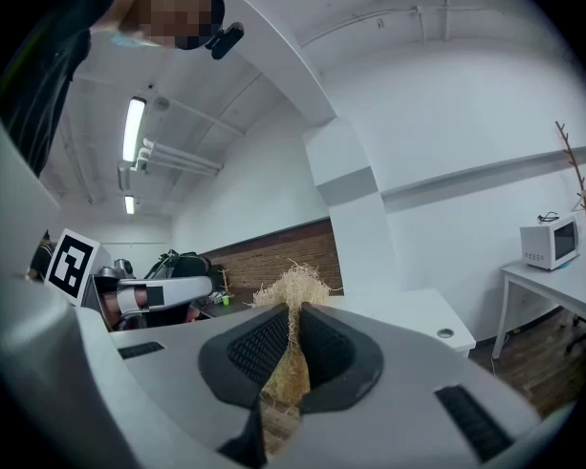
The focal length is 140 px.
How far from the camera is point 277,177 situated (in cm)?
150.6

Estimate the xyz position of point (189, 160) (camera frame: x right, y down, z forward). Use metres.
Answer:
(-1.688, -1.193, 1.913)

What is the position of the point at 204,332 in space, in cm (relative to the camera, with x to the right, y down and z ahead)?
(-4.3, 4.8, 5.6)

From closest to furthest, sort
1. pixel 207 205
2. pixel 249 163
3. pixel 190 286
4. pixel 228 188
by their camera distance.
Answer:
1. pixel 190 286
2. pixel 249 163
3. pixel 228 188
4. pixel 207 205

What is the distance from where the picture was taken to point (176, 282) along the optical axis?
0.126 m

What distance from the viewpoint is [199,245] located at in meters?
2.649

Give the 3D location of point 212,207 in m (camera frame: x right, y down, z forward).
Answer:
(-1.404, -0.464, 2.319)

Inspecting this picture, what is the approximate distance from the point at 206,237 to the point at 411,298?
2899mm

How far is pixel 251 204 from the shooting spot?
1729 mm

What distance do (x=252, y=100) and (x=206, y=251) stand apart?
2560 mm

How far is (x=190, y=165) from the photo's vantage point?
6.592 feet

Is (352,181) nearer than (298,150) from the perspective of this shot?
Yes

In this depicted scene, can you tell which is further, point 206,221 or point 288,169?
point 206,221

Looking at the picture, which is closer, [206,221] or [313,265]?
[313,265]

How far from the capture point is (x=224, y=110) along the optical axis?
147.6cm

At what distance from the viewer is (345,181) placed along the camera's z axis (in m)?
0.936

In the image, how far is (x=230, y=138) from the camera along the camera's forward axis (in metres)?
2.018

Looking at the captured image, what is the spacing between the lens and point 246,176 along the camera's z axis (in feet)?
5.949

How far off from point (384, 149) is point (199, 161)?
256.6 cm

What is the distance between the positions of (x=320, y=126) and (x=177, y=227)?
465.3 cm

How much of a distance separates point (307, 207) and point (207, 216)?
203.6 centimetres

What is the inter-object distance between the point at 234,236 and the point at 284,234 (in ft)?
2.549

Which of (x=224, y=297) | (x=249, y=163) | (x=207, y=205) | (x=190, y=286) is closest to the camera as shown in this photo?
(x=190, y=286)
